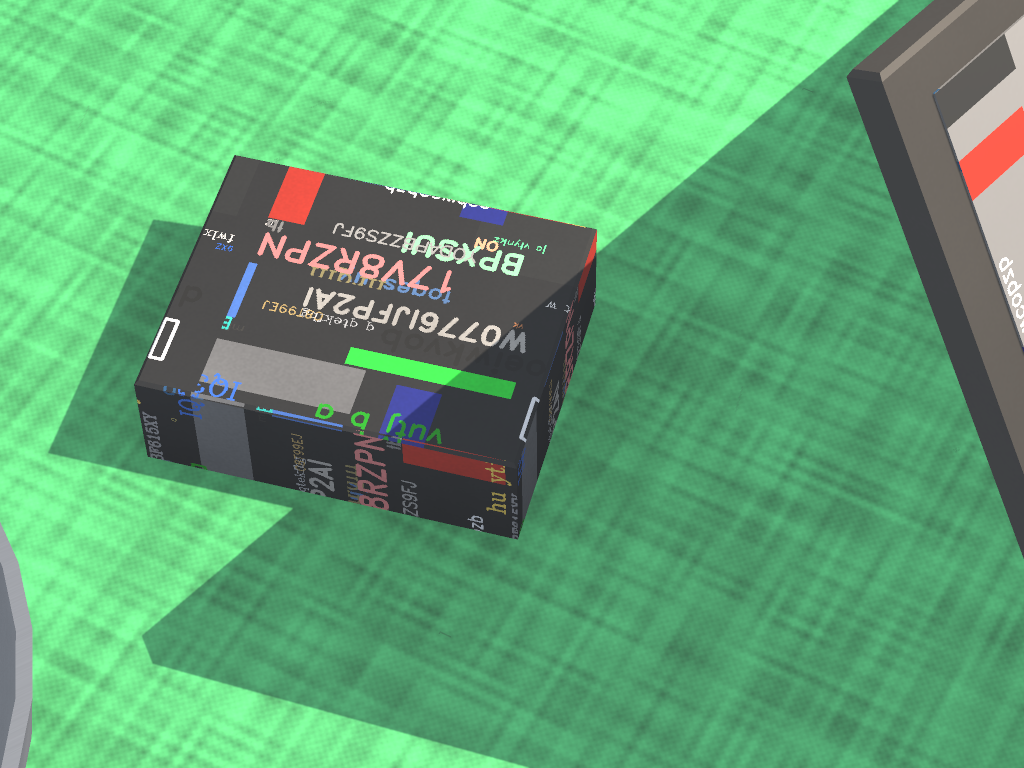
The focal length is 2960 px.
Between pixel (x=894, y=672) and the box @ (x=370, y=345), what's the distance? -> About 5.1 in
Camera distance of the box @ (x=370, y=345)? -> About 24.5 in
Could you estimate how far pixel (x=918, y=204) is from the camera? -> About 19.0 in
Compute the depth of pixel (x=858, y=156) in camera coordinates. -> About 27.2 in
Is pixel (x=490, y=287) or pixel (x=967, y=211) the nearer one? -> Pixel (x=967, y=211)
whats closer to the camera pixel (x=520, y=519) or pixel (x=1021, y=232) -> Pixel (x=1021, y=232)
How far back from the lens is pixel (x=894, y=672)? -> About 23.9 in
